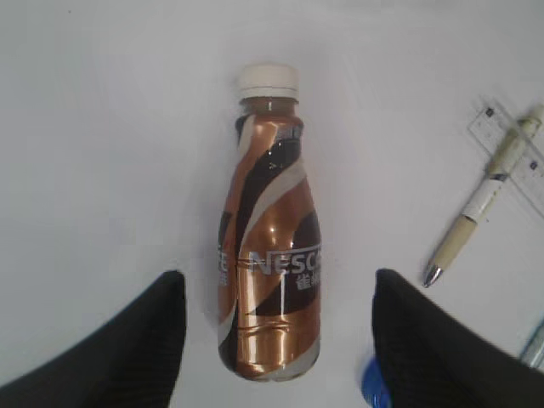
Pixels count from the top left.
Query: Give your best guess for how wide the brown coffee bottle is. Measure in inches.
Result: approximately 2.1 in
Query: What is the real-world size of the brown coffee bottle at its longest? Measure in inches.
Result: approximately 6.4 in
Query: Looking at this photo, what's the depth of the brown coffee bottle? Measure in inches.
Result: approximately 8.2 in
